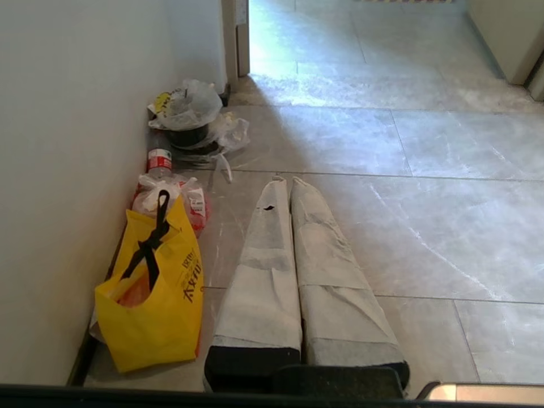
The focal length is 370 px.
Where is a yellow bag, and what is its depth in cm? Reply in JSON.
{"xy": [151, 330], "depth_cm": 60.0}
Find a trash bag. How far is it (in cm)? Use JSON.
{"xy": [188, 106], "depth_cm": 103.1}
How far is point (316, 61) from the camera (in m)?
1.648
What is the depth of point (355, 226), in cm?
98.4
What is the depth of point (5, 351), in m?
0.521
